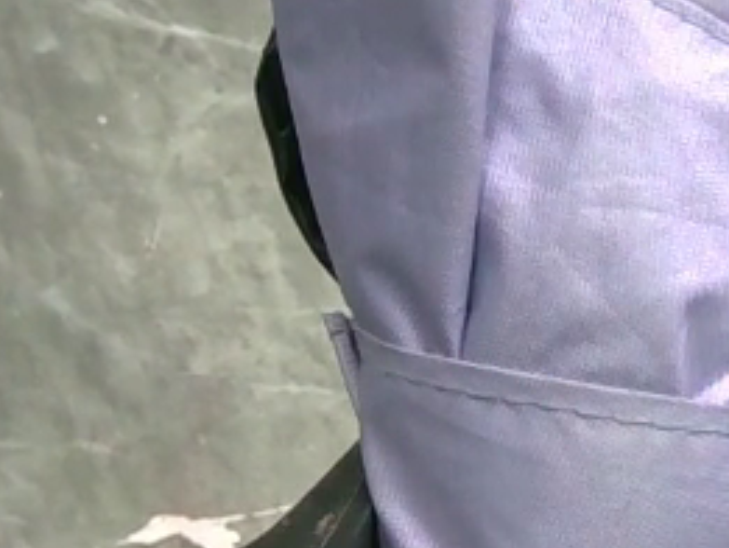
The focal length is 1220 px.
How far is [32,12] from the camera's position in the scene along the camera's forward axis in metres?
0.474

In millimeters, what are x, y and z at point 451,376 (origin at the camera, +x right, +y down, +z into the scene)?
(8, 9, 110)

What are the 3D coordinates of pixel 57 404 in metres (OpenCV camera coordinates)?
(-0.095, 0.042, 0.419)

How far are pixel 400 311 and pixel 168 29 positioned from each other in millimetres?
387

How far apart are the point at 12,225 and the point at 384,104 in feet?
1.145

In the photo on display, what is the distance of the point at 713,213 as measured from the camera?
0.342 ft

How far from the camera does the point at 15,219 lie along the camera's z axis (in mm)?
442

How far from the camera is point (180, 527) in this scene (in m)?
0.410

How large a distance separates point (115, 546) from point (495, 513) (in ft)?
1.031

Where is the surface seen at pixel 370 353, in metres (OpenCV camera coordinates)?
(0.001, 0.008, 0.116)

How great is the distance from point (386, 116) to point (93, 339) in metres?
0.331

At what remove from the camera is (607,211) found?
105mm

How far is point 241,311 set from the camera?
0.442m

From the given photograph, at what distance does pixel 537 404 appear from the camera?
107 millimetres

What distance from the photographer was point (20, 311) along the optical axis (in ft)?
1.410

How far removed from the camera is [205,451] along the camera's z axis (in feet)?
1.380
